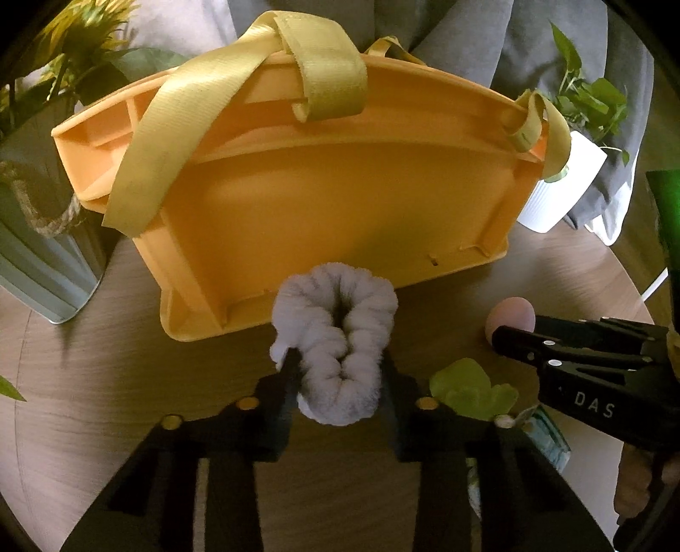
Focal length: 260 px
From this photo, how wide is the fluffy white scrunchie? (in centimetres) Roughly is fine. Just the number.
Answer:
5
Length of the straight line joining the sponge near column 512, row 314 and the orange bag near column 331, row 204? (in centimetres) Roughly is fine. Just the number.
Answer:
13
